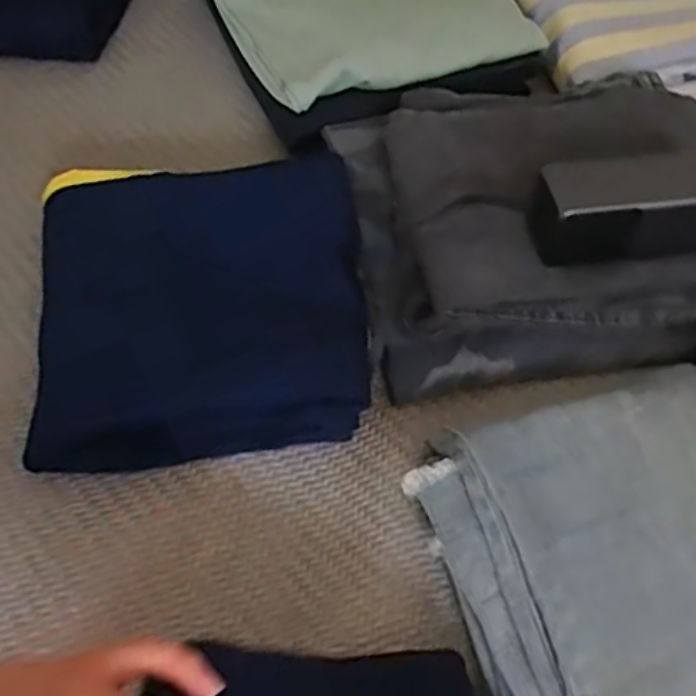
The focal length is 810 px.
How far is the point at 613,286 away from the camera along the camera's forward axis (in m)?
0.53

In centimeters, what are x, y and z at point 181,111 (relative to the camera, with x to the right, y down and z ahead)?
(-13.9, -20.0, 67.3)

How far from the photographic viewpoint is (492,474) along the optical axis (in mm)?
458

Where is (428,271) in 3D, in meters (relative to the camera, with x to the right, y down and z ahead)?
(0.053, -0.051, 0.524)

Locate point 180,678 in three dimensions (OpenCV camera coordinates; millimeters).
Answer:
(-68, 135, 347)

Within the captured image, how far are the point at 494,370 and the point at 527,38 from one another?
1.091 ft

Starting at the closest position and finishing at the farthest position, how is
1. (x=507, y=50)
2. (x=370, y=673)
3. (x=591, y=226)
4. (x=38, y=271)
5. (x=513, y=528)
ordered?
1. (x=370, y=673)
2. (x=513, y=528)
3. (x=591, y=226)
4. (x=38, y=271)
5. (x=507, y=50)

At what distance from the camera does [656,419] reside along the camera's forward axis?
1.578 ft

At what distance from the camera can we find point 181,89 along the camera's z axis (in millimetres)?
680

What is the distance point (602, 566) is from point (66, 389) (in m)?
0.34

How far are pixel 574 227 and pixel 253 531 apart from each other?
274 millimetres

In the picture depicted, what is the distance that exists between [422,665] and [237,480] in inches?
6.31

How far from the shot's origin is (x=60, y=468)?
0.50 m

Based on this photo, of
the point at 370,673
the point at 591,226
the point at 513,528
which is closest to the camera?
the point at 370,673

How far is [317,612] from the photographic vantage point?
46.4 centimetres

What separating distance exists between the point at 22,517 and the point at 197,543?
10.5cm

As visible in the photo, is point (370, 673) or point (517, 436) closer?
point (370, 673)

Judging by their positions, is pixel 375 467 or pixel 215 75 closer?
pixel 375 467

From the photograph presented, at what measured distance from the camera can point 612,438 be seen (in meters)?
0.47

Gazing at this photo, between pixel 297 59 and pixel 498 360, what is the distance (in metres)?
0.31

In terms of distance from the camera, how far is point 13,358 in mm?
551

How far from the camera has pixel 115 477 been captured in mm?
505
